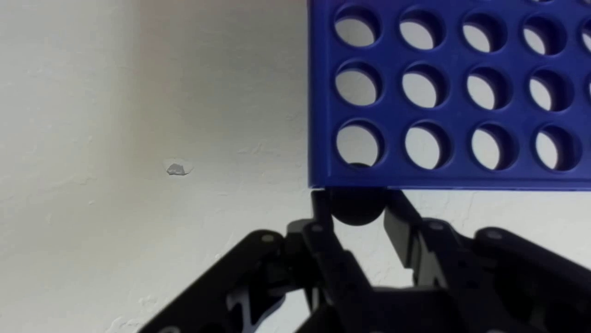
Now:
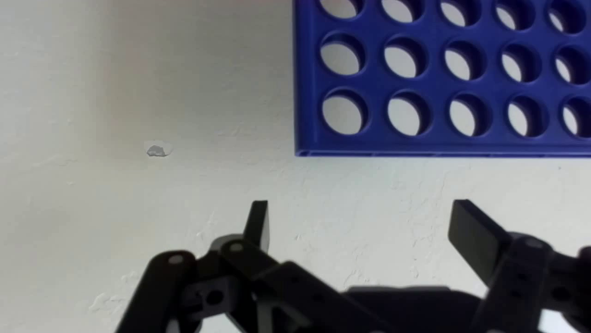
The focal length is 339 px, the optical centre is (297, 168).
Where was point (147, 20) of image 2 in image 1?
[169, 35]
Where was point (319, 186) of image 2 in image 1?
hidden
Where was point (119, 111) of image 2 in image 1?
[139, 129]
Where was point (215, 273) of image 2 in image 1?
on the gripper
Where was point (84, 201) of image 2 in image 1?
[102, 221]
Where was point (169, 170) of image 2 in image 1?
[188, 190]
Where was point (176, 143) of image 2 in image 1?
[195, 162]
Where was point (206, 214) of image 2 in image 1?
[225, 235]
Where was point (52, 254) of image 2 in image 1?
[69, 275]
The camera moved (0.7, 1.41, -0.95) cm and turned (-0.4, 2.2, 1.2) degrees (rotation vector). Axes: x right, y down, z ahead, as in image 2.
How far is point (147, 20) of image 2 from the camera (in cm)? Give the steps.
Same point in image 1: (169, 35)
Lens distortion: small
With the camera's turn undone = (169, 35) rotated by (0.4, -2.2, -1.2) degrees = (151, 33)
Shift in y = 33 - 20 = 13 px
Pixels from centre = 33 - 168 = -135 px
Depth = (focal length * move down - pixels from centre * move ahead) / shift = (339 * 1.41 - (-135) * (-0.95)) / 13 = (477.99 - 128.25) / 13 = 349.74 / 13 = 26.9 cm
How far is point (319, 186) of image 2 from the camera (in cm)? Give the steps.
Same point in image 1: hidden, so can't triangulate
Estimated depth ~ 29.3 cm
